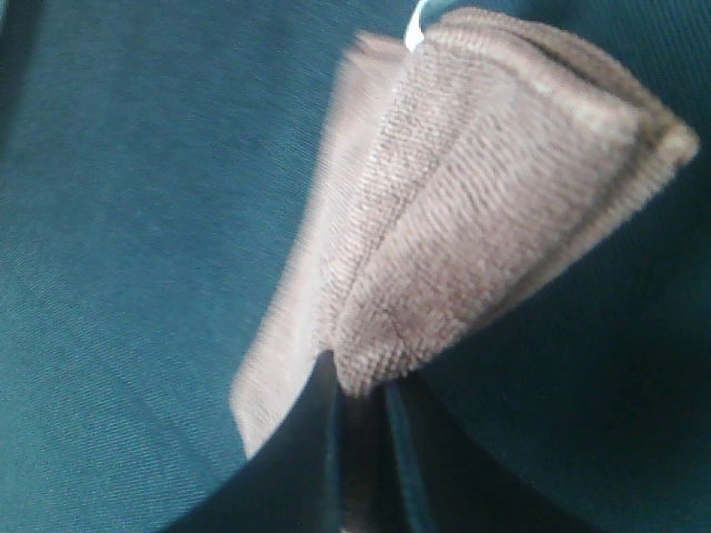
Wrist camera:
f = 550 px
Report the depth value at the towel at 468,221.
[A] 24.4 centimeters
[B] 11.4 centimeters
[C] 16.7 centimeters
[D] 7.8 centimeters
Answer: B
Depth of the surface at 656,252 from the viewer?
[A] 17.0 centimeters
[B] 11.5 centimeters
[C] 25.0 centimeters
Answer: A
Please report the distance between the lens and the surface at 699,475.
[A] 16.1 centimeters
[B] 3.3 centimeters
[C] 35.2 centimeters
[D] 7.3 centimeters
Answer: A
how much deeper in the frame is the surface at 170,193 than the surface at 430,140
[A] 8.3 centimeters
[B] 13.9 centimeters
[C] 23.2 centimeters
[D] 5.0 centimeters
Answer: B
How far back from the lens is the surface at 688,90?
[A] 16.4 centimeters
[B] 62.4 centimeters
[C] 32.0 centimeters
Answer: A
